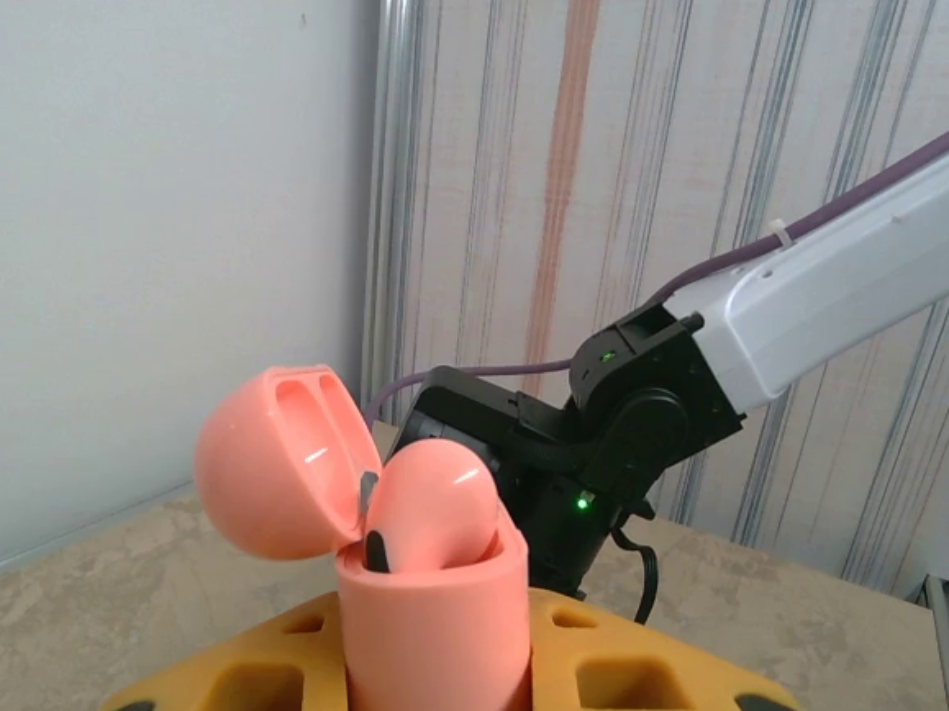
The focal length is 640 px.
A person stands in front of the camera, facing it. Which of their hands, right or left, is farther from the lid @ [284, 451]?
left
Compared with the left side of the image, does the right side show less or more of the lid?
less
